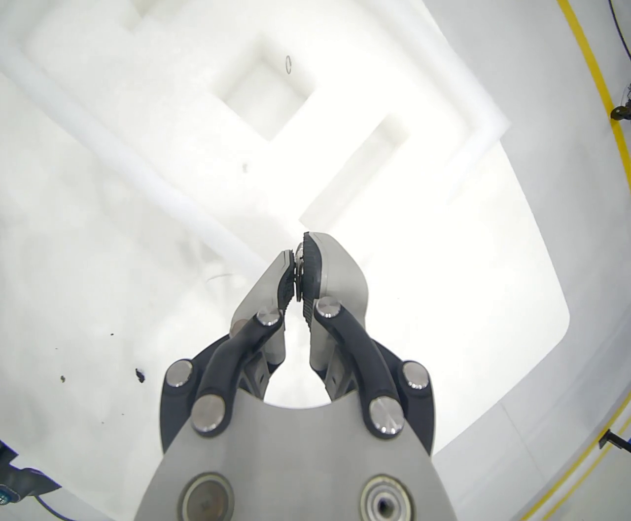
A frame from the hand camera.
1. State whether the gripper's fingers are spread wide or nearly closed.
The gripper's fingers are nearly closed, with their tips close together.
2. What's the distance to the point at (298, 275) from the camera position, in inches?
4.7 in
3. So how far is the surface at (131, 347) from the point at (298, 275), in inches?
7.7 in
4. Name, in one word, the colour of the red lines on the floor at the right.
Yellow
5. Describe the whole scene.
A grey and black two-fingered robot gripper reaches over a bright white surface with a square recess and a long slot-like recess. A small ring-like object lies by the square recess, and a few dark specks are scattered at the left. Beyond the white surface is a pale grey floor with yellow lines.
